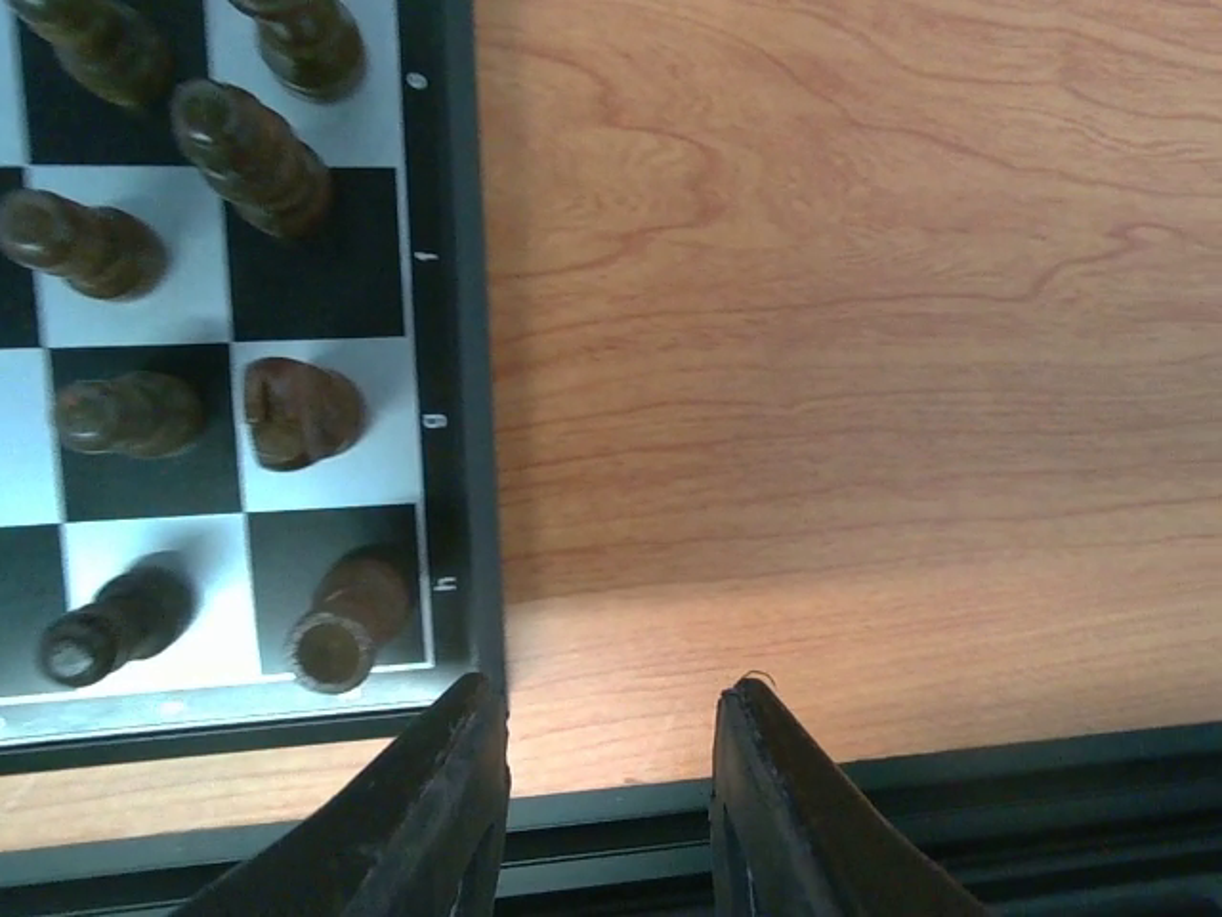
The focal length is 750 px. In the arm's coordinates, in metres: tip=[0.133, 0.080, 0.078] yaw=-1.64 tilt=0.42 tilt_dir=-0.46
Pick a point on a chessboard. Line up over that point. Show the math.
Chessboard: at (375, 300)
Where the gripper would land: (568, 588)
Error right in the picture ~ -0.038 m
Error up in the picture ~ 0.060 m
Picture right, in the arm's axes = (cos(yaw), sin(yaw)) = (cos(-1.64), sin(-1.64)) = (-0.069, -0.998)
Picture up, in the arm's axes = (-sin(yaw), cos(yaw)) = (0.998, -0.069)
Move = error right * picture right + error up * picture up = -0.038 * (-0.069, -0.998) + 0.060 * (0.998, -0.069) = (0.063, 0.034) m
Goal = tip + move = (0.133, 0.080) + (0.063, 0.034) = (0.196, 0.114) m
Distance to move = sqrt(0.063**2 + 0.034**2) = 0.072 m
Lined up to begin with (within 0.02 m)? 0.072 >= 0.02, so no
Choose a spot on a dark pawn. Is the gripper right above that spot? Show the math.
Dark pawn: at (107, 253)
Where the gripper would land: (568, 588)
Error right in the picture ~ -0.077 m
Error up in the picture ~ 0.065 m
Picture right, in the arm's axes = (cos(yaw), sin(yaw)) = (cos(-1.64), sin(-1.64)) = (-0.069, -0.998)
Picture up, in the arm's axes = (-sin(yaw), cos(yaw)) = (0.998, -0.069)
Move = error right * picture right + error up * picture up = -0.077 * (-0.069, -0.998) + 0.065 * (0.998, -0.069) = (0.070, 0.072) m
Goal = tip + move = (0.133, 0.080) + (0.070, 0.072) = (0.203, 0.152) m
Distance to move = sqrt(0.070**2 + 0.072**2) = 0.100 m
Lined up (within 0.02 m)? 0.100 >= 0.02, so no
